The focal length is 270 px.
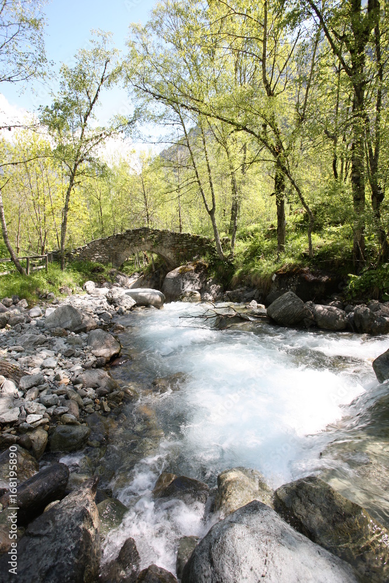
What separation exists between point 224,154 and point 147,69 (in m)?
4.94

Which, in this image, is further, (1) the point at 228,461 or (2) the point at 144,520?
(1) the point at 228,461

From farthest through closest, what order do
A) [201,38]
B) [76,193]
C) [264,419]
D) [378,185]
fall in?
[76,193] > [201,38] > [378,185] > [264,419]

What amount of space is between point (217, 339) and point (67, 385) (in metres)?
4.36

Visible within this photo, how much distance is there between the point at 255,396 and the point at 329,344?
2.99 meters

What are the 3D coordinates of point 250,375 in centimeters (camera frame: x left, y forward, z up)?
(-117, 566, -176)

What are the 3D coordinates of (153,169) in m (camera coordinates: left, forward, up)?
(2.15, 14.02, 6.33)

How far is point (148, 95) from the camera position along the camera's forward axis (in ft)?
40.3

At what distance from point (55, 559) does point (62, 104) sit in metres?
15.8

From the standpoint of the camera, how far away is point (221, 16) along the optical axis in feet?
36.0

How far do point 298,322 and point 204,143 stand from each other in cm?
954

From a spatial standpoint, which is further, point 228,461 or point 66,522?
point 228,461

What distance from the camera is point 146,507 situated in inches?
114

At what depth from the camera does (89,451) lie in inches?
149

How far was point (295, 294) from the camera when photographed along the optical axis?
8852mm

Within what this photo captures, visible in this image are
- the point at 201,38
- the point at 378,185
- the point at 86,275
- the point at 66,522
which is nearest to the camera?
the point at 66,522

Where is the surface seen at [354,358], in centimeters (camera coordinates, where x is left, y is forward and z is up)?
(-342, 577, -144)

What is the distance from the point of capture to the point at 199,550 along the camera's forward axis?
197cm

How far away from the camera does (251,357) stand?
21.4 feet

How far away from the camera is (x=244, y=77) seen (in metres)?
13.5

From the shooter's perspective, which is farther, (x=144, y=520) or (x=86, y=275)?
(x=86, y=275)

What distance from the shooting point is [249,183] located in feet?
42.1

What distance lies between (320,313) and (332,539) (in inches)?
259
